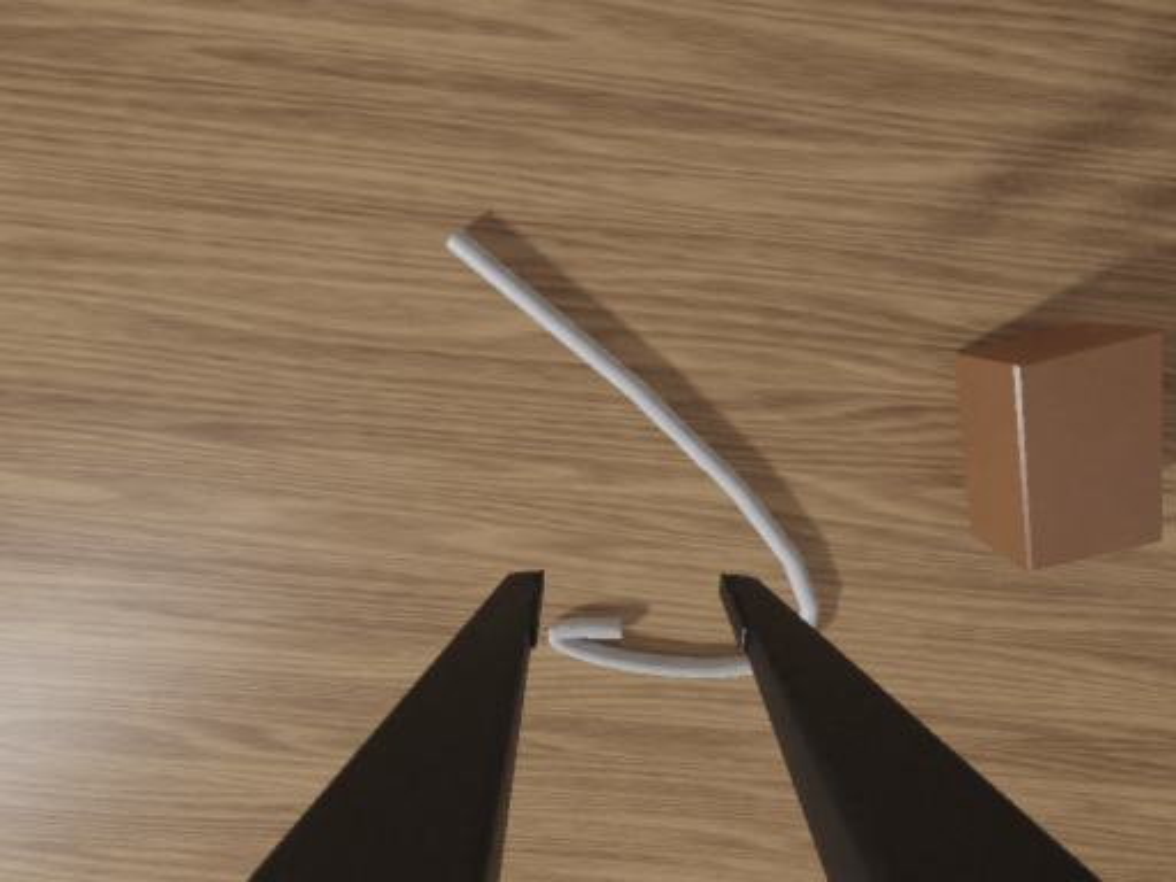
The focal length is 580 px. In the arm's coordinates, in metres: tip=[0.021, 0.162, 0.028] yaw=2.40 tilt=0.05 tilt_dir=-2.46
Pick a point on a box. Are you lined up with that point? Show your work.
Box: pixel (1064, 442)
Going straight down, the gripper lands at: (614, 475)
Offset right in the image ≈ 0.115 m
Offset up in the image ≈ 0.019 m
Image right, in the arm's axes = (cos(yaw), sin(yaw)) = (cos(2.40), sin(2.40)) = (-0.737, 0.675)
Image up, in the arm's axes = (-sin(yaw), cos(yaw)) = (-0.675, -0.737)
Move = offset right × image right + offset up × image up = 0.115 × (-0.737, 0.675) + 0.019 × (-0.675, -0.737) = (-0.098, 0.064) m
Target = tip + move = (0.021, 0.162) + (-0.098, 0.064) = (-0.077, 0.226) m
Distance to move = √((-0.098)² + 0.064²) = 0.117 m
Lined up (within 0.02 m)? 0.117 ≥ 0.02, so no
